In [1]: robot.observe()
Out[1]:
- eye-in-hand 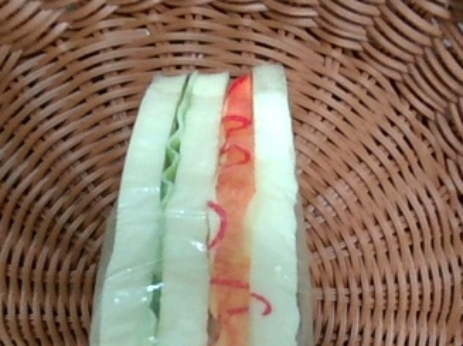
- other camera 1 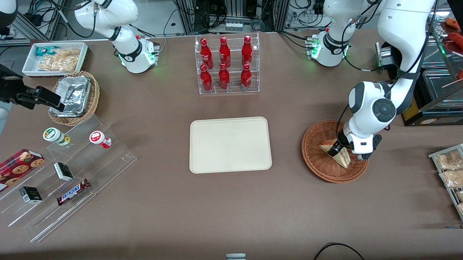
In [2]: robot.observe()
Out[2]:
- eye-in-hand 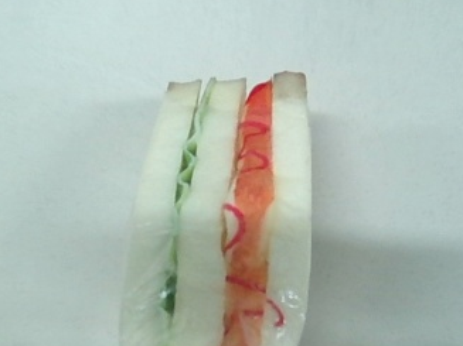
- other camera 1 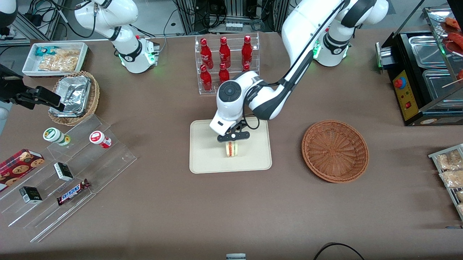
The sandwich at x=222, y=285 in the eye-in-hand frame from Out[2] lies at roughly 13.0 centimetres from the camera.
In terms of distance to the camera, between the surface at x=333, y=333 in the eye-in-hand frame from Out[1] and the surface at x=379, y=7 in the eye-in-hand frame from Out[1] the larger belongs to the surface at x=333, y=333 in the eye-in-hand frame from Out[1].
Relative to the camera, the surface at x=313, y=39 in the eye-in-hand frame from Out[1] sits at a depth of 20.7 centimetres.
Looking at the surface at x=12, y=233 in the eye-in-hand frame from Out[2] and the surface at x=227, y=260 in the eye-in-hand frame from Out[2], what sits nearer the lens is the surface at x=227, y=260 in the eye-in-hand frame from Out[2].
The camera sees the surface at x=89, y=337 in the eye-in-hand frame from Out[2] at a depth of 23.9 centimetres.
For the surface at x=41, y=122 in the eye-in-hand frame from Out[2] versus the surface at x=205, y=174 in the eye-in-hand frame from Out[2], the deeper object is the surface at x=41, y=122 in the eye-in-hand frame from Out[2].
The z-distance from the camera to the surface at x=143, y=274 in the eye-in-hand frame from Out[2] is 13.4 centimetres.
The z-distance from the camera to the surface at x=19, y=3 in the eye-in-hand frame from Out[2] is 22.9 centimetres.
